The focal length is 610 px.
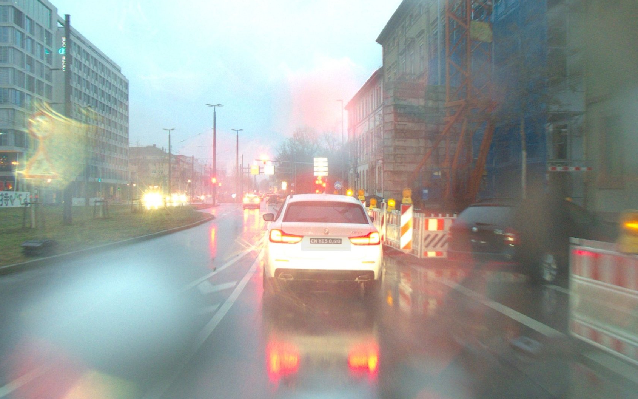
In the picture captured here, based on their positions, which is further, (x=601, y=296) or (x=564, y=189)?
(x=564, y=189)

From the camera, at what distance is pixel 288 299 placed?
8.17 meters

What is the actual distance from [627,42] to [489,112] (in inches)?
173

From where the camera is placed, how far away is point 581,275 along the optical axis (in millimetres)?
6180

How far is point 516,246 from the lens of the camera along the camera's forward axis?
1053cm

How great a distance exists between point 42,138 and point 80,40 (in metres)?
2.11

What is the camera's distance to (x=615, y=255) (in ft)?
18.8

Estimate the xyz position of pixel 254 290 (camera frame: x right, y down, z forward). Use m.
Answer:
(-0.85, 1.14, 8.05)

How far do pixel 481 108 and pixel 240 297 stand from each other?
46.3ft

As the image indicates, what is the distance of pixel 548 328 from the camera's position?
7.21 m

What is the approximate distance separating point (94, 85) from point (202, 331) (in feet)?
25.6

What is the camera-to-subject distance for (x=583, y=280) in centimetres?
614

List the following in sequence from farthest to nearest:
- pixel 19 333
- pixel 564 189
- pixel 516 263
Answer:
pixel 564 189 → pixel 19 333 → pixel 516 263

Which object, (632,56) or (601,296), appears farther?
(632,56)

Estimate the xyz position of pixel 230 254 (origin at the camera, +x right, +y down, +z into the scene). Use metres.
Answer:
(-1.19, 0.71, 8.18)

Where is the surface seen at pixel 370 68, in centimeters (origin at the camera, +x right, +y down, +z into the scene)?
(122, -294, 1432)

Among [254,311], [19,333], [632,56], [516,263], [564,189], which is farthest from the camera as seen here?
[564,189]

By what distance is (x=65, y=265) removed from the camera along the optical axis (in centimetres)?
1271

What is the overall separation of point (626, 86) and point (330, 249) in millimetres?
14050

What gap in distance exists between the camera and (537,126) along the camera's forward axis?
19.4 m

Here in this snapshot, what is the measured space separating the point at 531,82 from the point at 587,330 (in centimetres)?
1118

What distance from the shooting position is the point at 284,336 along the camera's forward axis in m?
8.08

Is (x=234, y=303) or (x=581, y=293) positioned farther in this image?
(x=234, y=303)
